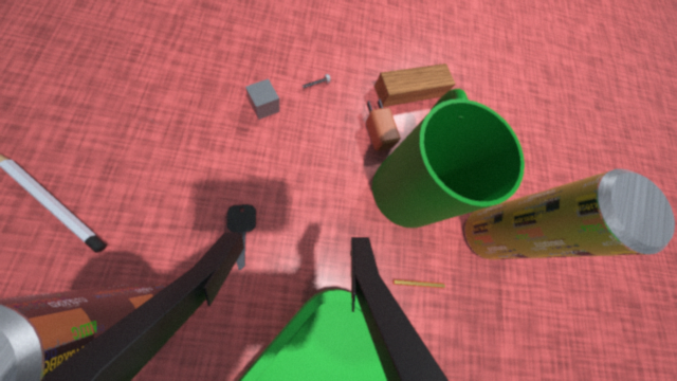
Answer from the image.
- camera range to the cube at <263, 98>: 25 centimetres
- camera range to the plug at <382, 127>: 27 centimetres
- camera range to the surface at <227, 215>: 24 centimetres
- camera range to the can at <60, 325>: 11 centimetres
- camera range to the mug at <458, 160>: 25 centimetres
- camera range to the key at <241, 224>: 24 centimetres
